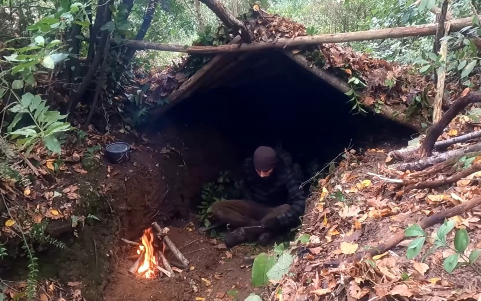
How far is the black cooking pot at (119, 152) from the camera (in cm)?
457.0
